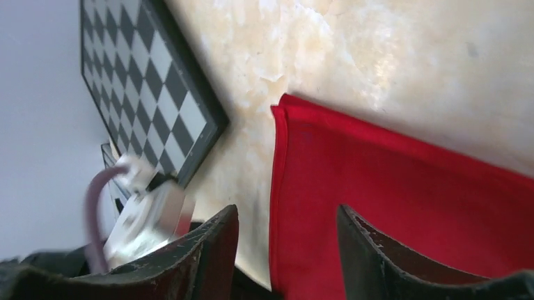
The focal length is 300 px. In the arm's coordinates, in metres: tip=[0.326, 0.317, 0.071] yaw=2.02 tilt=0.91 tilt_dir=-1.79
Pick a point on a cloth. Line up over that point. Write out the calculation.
Cloth: at (489, 220)
Where the gripper would land: (355, 179)
Gap right in the image ≈ 0.075 m
Gap up in the image ≈ 0.001 m
Image right, in the arm's axes = (cos(yaw), sin(yaw)) = (cos(2.02), sin(2.02)) = (-0.434, 0.901)
Image up, in the arm's axes = (-sin(yaw), cos(yaw)) = (-0.901, -0.434)
Move = gap right × image right + gap up × image up = 0.075 × (-0.434, 0.901) + 0.001 × (-0.901, -0.434) = (-0.033, 0.067) m
New position = tip + move = (0.326, 0.317) + (-0.033, 0.067) = (0.293, 0.384) m
Distance to move = √((-0.033)² + 0.067²) = 0.075 m
Lined up before the move (within 0.02 m)? 0.075 ≥ 0.02, so no
